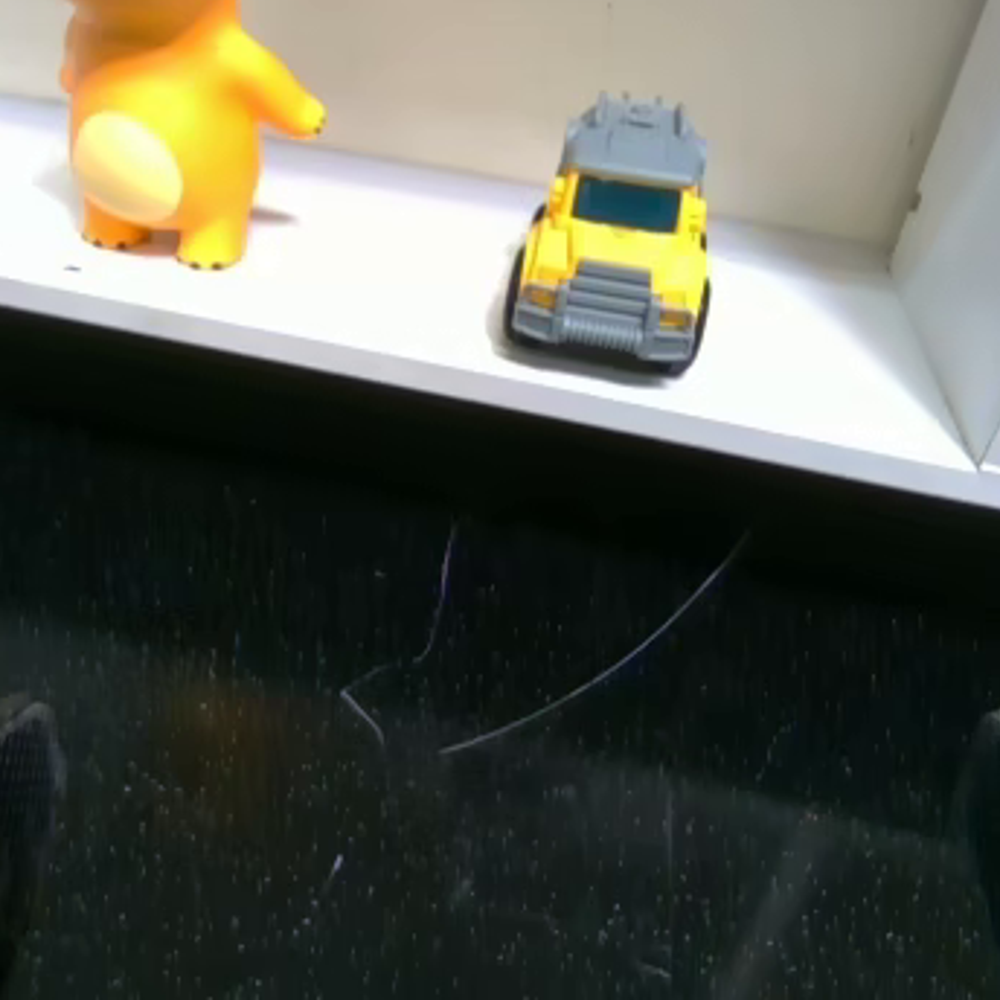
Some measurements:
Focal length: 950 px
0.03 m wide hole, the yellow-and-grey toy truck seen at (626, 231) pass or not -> no
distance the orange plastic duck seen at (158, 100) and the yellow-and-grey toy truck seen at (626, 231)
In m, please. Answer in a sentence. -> The distance of the orange plastic duck seen at (158, 100) from the yellow-and-grey toy truck seen at (626, 231) is about 0.157 m.
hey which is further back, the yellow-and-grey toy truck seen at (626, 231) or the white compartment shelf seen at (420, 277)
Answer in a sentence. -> Measured from the camera, the farther of the yellow-and-grey toy truck seen at (626, 231) and the white compartment shelf seen at (420, 277) is the white compartment shelf.
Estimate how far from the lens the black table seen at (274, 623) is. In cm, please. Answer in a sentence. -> Along the camera's viewing axis, the black table seen at (274, 623) is 33.1 cm out.
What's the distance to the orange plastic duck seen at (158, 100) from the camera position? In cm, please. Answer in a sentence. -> The z-distance from the camera to the orange plastic duck seen at (158, 100) is 30.5 cm.
